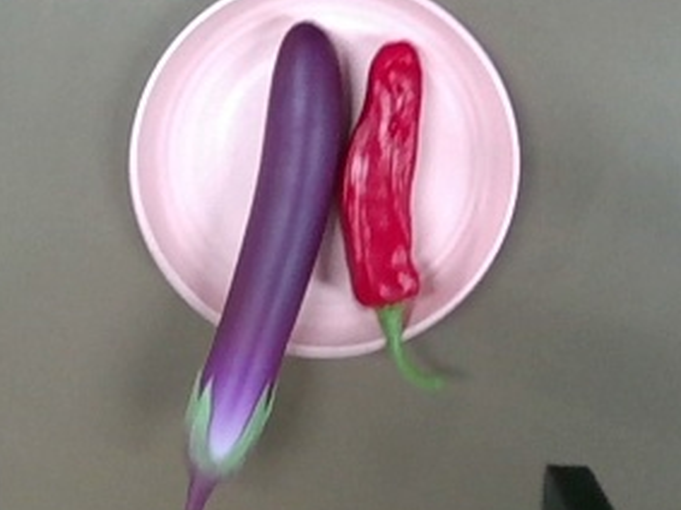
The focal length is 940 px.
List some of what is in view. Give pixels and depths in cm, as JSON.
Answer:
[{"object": "pink plate", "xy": [203, 143], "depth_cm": 49.1}, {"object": "red chili", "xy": [381, 179], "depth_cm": 46.4}, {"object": "purple eggplant", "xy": [277, 229], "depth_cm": 45.4}]

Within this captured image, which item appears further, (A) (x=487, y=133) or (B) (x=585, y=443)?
(B) (x=585, y=443)

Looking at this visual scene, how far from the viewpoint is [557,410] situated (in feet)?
1.76

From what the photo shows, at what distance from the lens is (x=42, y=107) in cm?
49.4

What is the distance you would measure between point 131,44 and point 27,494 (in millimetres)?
266

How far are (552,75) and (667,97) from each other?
0.207 ft

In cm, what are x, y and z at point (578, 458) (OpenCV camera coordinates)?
(13.5, 11.4, 54.3)

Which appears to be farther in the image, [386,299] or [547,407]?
[547,407]

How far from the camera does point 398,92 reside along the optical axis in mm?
458

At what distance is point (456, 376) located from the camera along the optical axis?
53.1 cm

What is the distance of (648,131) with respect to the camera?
498 mm

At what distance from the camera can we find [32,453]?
21.34 inches

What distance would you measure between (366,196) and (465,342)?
0.11 metres

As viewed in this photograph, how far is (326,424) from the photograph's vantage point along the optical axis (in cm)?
53.8

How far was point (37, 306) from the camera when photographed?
1.711 ft

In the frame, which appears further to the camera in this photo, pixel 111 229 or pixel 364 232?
pixel 111 229

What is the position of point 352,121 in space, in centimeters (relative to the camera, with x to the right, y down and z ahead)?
(0.6, -7.0, 48.5)

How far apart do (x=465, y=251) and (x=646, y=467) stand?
0.560 feet
